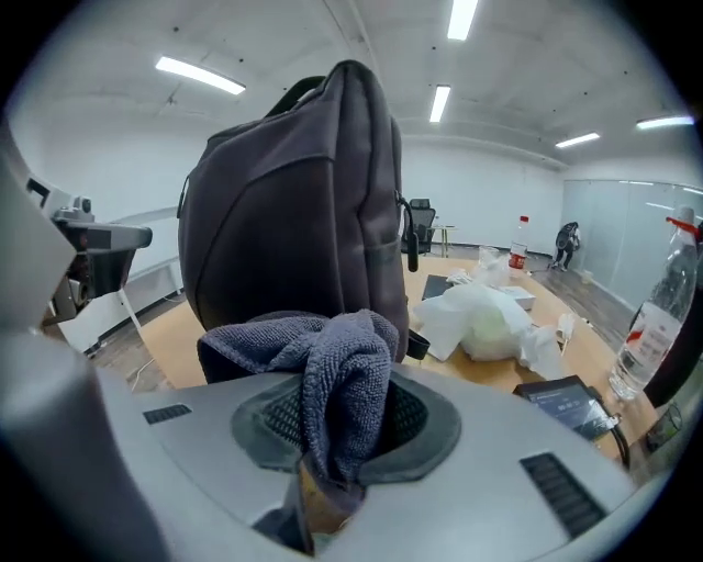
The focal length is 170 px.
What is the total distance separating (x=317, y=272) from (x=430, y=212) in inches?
109.22

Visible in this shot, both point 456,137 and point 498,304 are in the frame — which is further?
point 456,137

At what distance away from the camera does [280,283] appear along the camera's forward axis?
0.392ft

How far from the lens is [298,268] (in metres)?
0.114

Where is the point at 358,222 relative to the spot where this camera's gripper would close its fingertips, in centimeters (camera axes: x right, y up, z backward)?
(1.4, 9.2, -0.5)

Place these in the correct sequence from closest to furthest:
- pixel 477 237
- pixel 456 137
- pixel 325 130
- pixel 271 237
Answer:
pixel 325 130, pixel 271 237, pixel 456 137, pixel 477 237

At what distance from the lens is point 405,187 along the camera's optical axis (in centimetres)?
387.7

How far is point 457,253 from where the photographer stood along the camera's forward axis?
356.8 cm

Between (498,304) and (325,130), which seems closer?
(325,130)

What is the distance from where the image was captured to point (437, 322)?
259mm

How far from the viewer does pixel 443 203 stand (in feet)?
12.206

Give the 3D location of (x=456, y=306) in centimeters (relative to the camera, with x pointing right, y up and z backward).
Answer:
(17.5, -4.6, -24.1)

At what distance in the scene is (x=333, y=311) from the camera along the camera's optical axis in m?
0.121

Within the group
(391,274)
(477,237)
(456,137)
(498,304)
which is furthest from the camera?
(477,237)

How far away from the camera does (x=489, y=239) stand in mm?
3617

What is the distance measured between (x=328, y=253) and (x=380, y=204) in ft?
0.186

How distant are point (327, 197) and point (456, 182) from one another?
4.914 m

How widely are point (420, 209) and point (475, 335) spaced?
2662 millimetres

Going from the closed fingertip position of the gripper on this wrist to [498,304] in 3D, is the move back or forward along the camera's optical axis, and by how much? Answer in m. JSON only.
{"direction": "forward", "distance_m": 0.090}

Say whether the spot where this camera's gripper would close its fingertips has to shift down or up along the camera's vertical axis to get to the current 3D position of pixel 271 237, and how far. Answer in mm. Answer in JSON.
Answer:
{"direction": "up", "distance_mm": 81}

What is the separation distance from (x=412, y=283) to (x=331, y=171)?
0.509 metres

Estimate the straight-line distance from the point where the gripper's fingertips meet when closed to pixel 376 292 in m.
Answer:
0.057

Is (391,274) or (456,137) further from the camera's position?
(456,137)

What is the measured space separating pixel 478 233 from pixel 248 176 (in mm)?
5144

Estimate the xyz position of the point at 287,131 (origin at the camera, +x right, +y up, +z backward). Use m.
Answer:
(-0.039, 0.094, -0.081)

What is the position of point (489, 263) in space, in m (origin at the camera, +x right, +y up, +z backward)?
(0.413, 0.043, -0.401)

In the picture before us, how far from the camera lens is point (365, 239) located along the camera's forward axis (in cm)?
11.7
